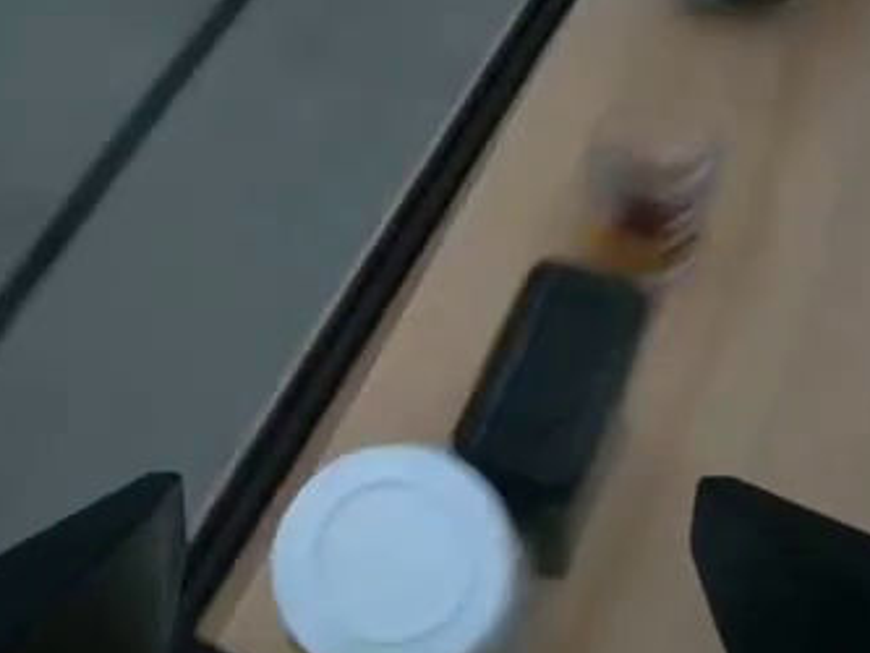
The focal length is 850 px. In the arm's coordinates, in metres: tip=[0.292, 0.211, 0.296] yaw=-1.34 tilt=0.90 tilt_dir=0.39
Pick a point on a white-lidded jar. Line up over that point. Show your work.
White-lidded jar: at (398, 557)
Going straight down, the gripper lands at: (474, 607)
Error right in the picture: about -0.013 m
Error up in the picture: about 0.008 m
Picture right, in the arm's axes = (cos(yaw), sin(yaw)) = (cos(-1.34), sin(-1.34)) = (0.229, -0.973)
Picture up, in the arm's axes = (-sin(yaw), cos(yaw)) = (0.973, 0.229)
Move = error right * picture right + error up * picture up = -0.013 * (0.229, -0.973) + 0.008 * (0.973, 0.229) = (0.005, 0.014) m
Goal = tip + move = (0.292, 0.211) + (0.005, 0.014) = (0.297, 0.225) m
Distance to move = sqrt(0.005^2 + 0.014^2) = 0.015 m
Lined up to begin with (within 0.02 m)? 0.015 < 0.02, so yes
